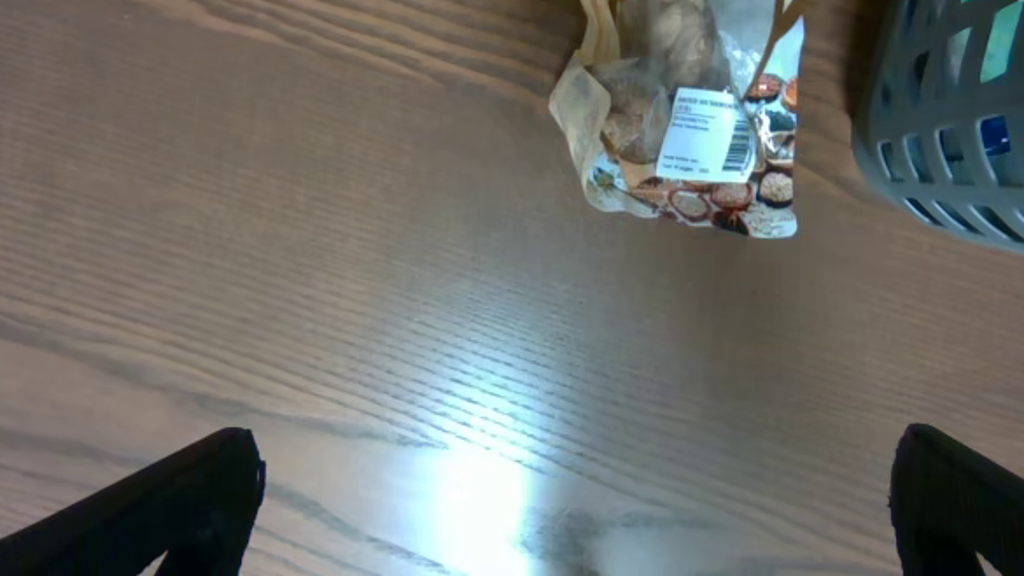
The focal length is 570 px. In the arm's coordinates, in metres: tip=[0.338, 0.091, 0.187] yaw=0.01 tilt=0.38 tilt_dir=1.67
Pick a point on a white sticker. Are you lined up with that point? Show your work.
White sticker: pixel (708, 149)
Going straight down, the gripper lands at: (542, 298)
Offset right in the image ≈ 0.075 m
Offset up in the image ≈ 0.073 m
Image right, in the arm's axes = (cos(yaw), sin(yaw)) = (cos(0.01), sin(0.01)) = (1.000, 0.010)
Image up, in the arm's axes = (-sin(yaw), cos(yaw)) = (-0.010, 1.000)
Move = offset right × image right + offset up × image up = 0.075 × (1.000, 0.010) + 0.073 × (-0.010, 1.000) = (0.074, 0.074) m
Target = tip + move = (0.338, 0.091) + (0.074, 0.074) = (0.412, 0.165) m
Length of the move = √(0.074² + 0.074²) = 0.105 m
Lined up (within 0.02 m)? 0.105 ≥ 0.02, so no
